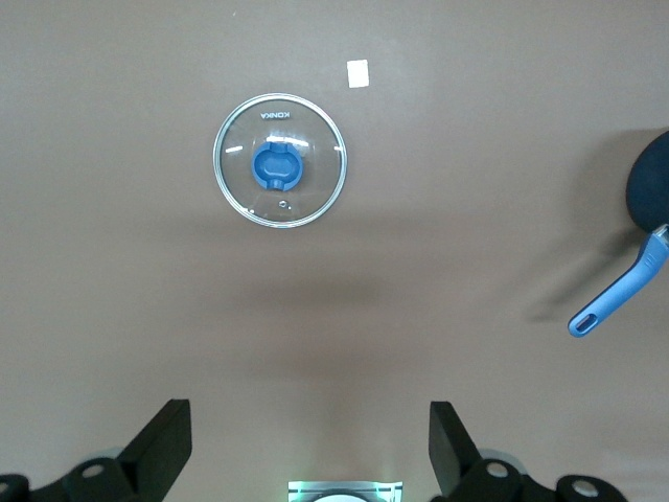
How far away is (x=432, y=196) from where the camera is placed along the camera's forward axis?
1.800 ft

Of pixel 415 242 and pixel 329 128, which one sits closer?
pixel 329 128

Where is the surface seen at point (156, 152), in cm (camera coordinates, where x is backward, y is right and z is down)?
(-51.9, -23.4, -13.3)

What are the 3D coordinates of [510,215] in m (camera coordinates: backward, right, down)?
(-0.561, 0.240, -0.055)

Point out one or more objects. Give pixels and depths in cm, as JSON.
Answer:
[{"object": "small pale tag", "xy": [356, 74], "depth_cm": 49.8}]

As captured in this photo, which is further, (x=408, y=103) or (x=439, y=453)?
(x=408, y=103)

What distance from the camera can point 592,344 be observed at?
24.78 inches

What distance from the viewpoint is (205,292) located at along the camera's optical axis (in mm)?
583

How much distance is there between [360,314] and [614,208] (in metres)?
0.39

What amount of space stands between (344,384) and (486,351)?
0.746 ft

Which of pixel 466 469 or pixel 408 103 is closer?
pixel 466 469

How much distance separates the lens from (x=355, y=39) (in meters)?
0.48

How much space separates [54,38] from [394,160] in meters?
0.43

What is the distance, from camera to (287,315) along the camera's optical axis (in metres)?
0.60

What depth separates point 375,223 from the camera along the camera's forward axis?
55.8 centimetres

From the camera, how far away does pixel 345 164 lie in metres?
0.53

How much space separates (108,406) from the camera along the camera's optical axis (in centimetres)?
64.0

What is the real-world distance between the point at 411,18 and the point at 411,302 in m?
0.37
